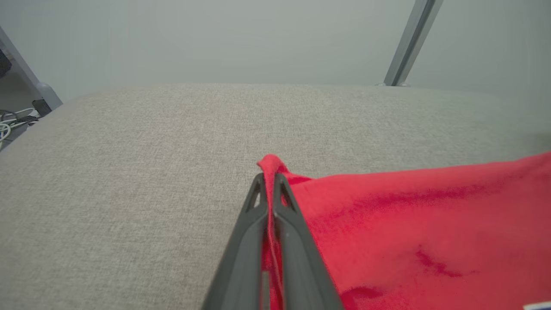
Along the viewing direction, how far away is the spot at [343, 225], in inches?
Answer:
I'd estimate 5.2 in.
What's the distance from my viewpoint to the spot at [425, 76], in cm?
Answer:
58.3 cm.
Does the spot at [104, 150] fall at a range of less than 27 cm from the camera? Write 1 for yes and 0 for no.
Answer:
1
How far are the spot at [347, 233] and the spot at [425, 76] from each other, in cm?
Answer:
My estimate is 65.7 cm.
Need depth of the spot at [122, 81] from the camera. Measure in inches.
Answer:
I'd estimate 22.4 in.
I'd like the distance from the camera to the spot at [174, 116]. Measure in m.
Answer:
0.237 m from the camera.
